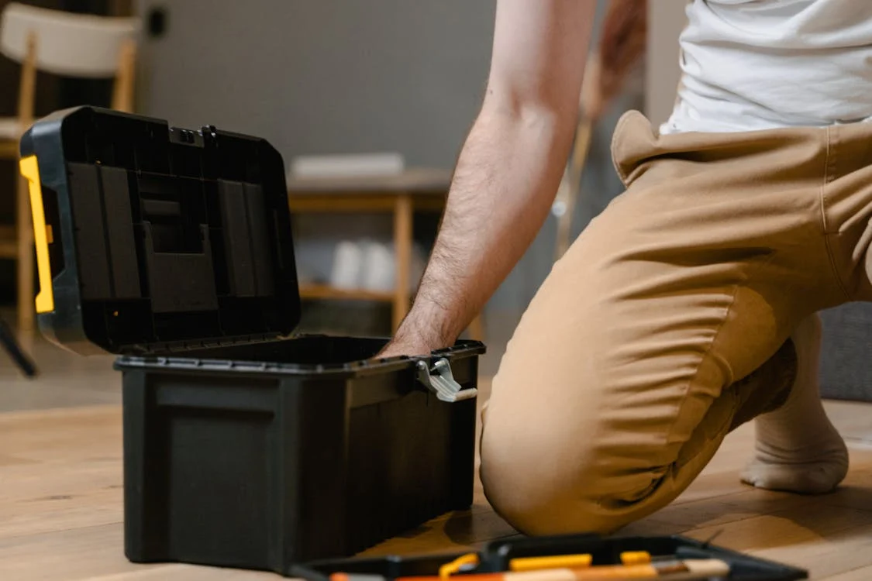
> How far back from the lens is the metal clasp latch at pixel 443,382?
Approx. 158 cm
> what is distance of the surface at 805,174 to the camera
Approx. 162 cm
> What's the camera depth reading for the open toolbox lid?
Approx. 166 cm
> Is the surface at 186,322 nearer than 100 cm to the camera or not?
Nope
